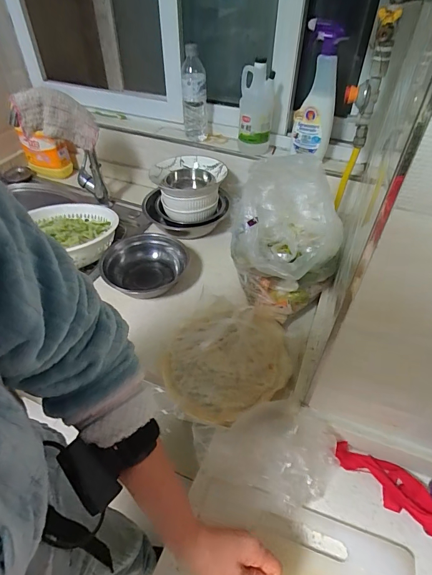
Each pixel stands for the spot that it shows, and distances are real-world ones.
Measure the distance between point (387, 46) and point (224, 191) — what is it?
490mm

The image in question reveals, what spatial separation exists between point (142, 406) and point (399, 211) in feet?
1.049

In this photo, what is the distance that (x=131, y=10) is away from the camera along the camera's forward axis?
91.7 cm

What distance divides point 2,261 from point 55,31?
3.885 ft

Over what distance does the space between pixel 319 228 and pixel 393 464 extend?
0.416 metres

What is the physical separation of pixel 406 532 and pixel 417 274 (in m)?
0.389

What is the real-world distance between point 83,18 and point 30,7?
0.176m

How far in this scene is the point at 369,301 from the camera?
40.3cm

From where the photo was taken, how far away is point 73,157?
121.9cm

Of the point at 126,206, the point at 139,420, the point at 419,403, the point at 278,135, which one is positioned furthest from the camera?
the point at 126,206

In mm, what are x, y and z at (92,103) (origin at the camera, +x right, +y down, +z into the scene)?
(-397, -592, 1147)

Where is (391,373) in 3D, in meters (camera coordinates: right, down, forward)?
(0.230, 0.114, 0.468)

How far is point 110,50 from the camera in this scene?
3.366 feet

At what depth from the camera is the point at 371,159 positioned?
88.5 cm

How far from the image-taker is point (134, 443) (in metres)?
0.372

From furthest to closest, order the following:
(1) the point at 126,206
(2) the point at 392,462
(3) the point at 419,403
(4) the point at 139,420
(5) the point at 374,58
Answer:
(1) the point at 126,206 → (5) the point at 374,58 → (2) the point at 392,462 → (3) the point at 419,403 → (4) the point at 139,420

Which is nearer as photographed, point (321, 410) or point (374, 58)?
point (321, 410)

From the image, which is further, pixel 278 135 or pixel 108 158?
pixel 108 158

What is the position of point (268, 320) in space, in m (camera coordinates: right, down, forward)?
(0.106, 0.068, 0.726)

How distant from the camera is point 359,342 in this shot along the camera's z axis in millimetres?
451

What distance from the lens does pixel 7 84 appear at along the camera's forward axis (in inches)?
46.64

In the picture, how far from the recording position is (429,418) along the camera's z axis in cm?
49.6

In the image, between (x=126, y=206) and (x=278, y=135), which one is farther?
(x=126, y=206)
